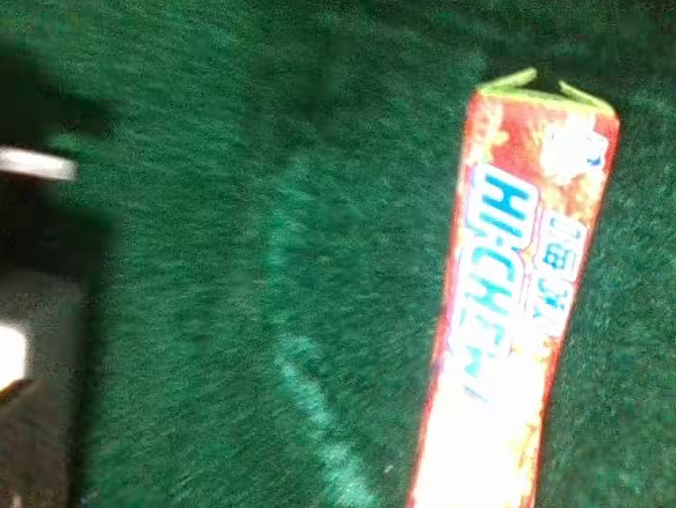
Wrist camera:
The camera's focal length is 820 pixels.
real distance point (176, 181) to point (514, 491)	0.109 meters.
depth reading for point (603, 153)	0.171 meters.
point (556, 316) distance from viewpoint	0.183 meters.
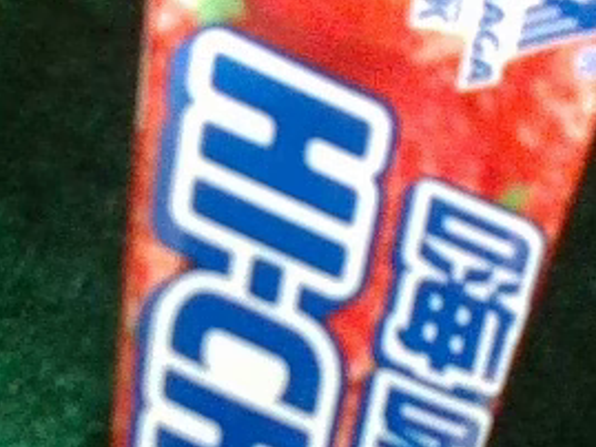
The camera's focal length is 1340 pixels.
real distance point (284, 255) to point (85, 352)	0.045 meters.
depth reading for point (552, 25)	0.082 meters.
point (315, 410) distance from viewpoint	0.088 meters.
